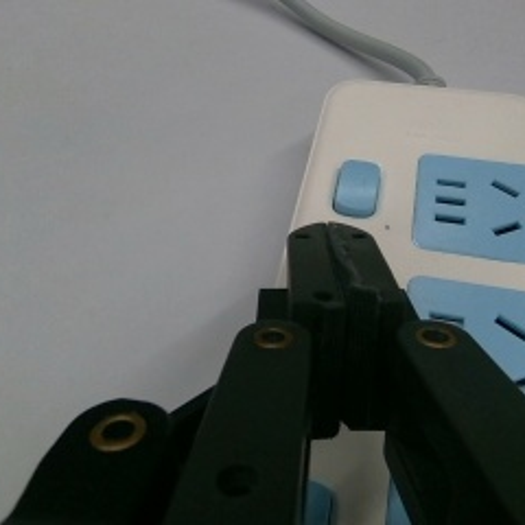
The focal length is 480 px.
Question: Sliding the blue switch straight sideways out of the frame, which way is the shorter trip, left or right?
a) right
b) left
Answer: a)

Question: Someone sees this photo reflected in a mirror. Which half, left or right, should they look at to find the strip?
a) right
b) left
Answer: b)

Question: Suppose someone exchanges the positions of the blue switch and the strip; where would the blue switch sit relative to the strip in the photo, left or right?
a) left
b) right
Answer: b)

